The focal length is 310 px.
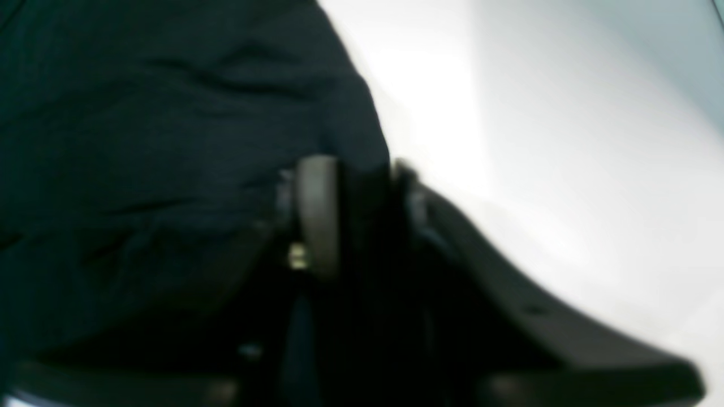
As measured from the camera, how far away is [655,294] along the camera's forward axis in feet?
0.331

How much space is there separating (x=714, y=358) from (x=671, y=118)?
0.081 m

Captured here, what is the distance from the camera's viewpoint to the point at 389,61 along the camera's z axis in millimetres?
110

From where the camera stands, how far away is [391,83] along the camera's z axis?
110 millimetres

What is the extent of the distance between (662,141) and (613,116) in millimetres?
19

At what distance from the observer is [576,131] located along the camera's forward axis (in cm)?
10.7

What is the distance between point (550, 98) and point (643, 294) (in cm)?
7.2

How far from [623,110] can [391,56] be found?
3.30 inches

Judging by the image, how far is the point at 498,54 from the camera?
0.111 meters

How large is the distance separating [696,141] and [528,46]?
0.219ft

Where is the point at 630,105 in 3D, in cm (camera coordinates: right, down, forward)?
(9.4, -3.5, 10.8)

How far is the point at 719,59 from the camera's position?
0.110 m

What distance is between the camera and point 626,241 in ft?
0.337

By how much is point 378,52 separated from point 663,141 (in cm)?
10.4

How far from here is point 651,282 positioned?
101 mm

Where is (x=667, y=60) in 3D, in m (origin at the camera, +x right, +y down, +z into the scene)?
(0.110, -0.052, 0.110)

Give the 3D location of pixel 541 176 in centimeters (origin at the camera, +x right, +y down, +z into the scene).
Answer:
(6.1, -0.9, 10.5)

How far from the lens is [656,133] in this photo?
0.107 metres
